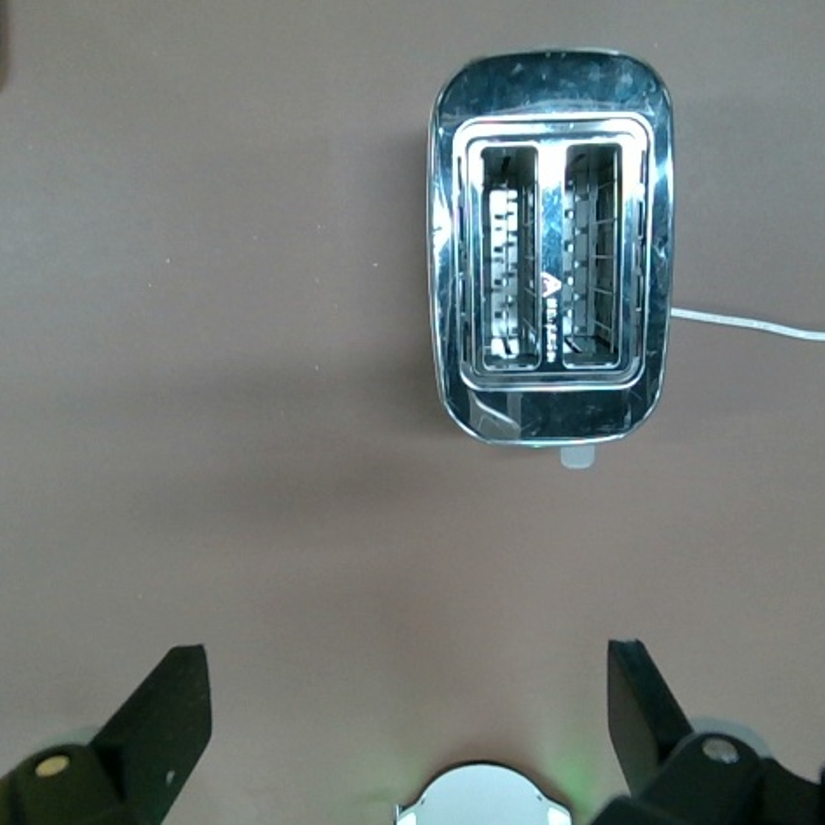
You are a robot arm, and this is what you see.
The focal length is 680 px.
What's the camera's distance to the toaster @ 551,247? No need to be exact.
About 43 cm

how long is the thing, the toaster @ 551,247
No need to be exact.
About 24 cm

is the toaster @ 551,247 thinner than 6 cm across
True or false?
False

